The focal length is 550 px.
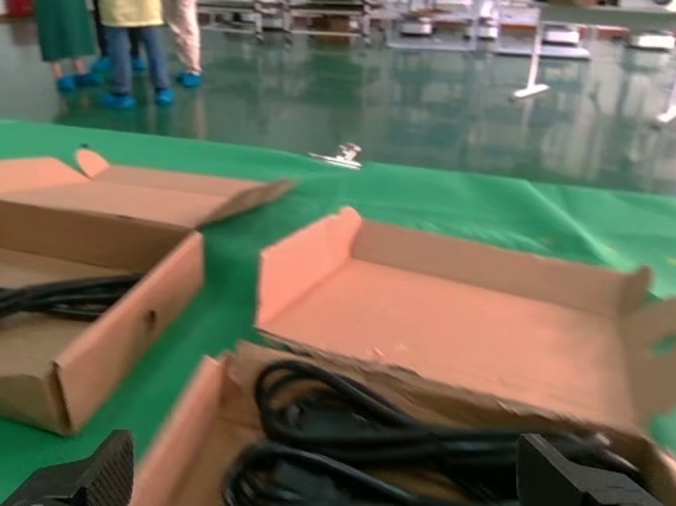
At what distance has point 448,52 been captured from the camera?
14.973 feet

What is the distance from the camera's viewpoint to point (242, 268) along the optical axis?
0.479 metres

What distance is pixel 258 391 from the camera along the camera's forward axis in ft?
1.056

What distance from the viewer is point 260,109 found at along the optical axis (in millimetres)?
3242

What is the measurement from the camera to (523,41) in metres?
4.495

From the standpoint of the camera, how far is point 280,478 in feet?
0.903

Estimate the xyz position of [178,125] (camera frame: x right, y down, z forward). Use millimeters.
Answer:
(-890, -711, 2966)

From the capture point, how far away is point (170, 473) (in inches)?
10.76

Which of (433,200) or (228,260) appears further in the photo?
(433,200)

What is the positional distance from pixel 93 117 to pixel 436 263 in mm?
3090

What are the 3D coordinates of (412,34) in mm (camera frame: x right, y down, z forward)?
(678, -2004, 4916)

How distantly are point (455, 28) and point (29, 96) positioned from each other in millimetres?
3605

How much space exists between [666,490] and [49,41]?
3.951 meters

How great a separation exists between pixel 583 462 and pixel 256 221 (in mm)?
371

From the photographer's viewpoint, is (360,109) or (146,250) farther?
(360,109)

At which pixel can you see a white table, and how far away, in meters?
[618, 17], 2.743 meters

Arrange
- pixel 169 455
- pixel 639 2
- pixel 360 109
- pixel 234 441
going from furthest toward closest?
pixel 360 109, pixel 639 2, pixel 234 441, pixel 169 455

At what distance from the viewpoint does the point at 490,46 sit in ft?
14.659
